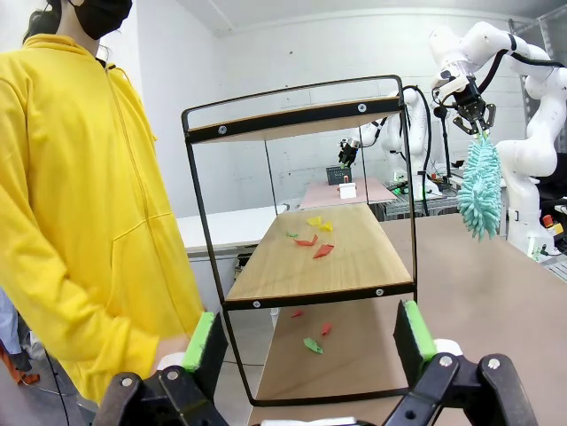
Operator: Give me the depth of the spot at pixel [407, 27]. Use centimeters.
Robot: 323.8 cm
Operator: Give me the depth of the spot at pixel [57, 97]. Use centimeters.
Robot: 34.6 cm
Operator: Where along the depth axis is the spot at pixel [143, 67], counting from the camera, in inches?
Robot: 70.8 in
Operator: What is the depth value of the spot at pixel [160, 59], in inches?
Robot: 79.6 in
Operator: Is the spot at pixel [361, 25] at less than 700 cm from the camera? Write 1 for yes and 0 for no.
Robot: 1
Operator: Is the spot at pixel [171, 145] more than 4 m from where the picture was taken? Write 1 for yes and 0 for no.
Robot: 0
